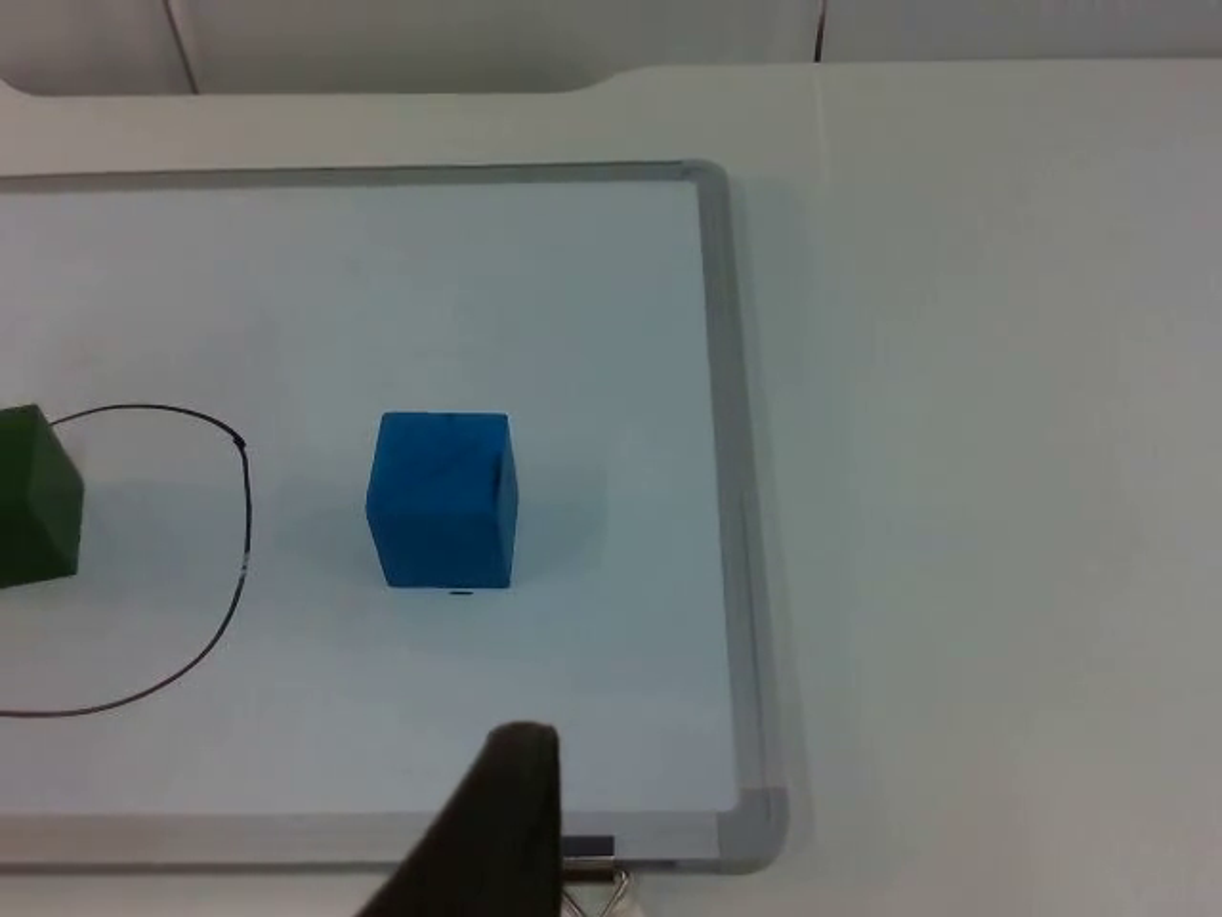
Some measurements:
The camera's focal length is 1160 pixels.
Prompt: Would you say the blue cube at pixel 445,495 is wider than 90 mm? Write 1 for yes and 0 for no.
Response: 0

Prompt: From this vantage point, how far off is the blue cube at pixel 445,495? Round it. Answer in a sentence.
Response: The estimated depth of the blue cube at pixel 445,495 from the camera is 41 cm.

